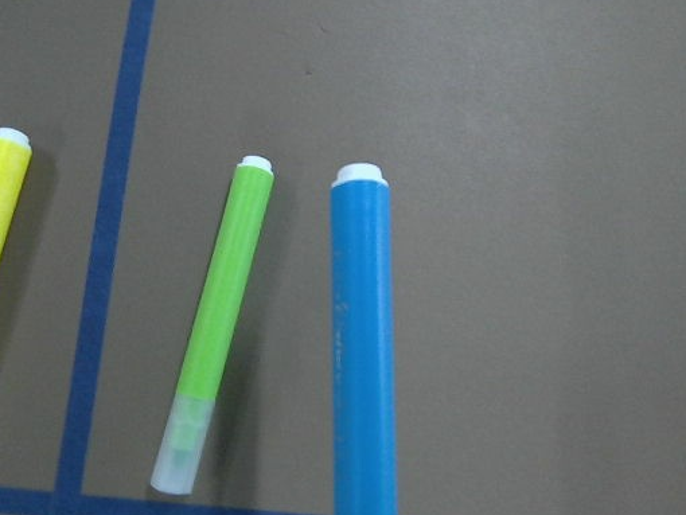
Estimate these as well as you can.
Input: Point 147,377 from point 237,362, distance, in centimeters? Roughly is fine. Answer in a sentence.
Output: The distance from point 147,377 to point 237,362 is 4 centimeters.
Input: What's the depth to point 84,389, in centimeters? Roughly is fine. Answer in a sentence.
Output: Point 84,389 lies at roughly 25 centimeters from the camera.
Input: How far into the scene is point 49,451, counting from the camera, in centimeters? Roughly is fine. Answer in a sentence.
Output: From the viewpoint of this photo, point 49,451 is 24 centimeters away.
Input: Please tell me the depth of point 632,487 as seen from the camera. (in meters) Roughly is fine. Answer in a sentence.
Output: Point 632,487 has a depth from the camera of 0.27 meters.
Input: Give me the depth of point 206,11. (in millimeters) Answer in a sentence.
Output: Point 206,11 appears at a camera distance of 282 millimeters.
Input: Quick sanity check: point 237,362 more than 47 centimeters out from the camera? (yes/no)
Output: no
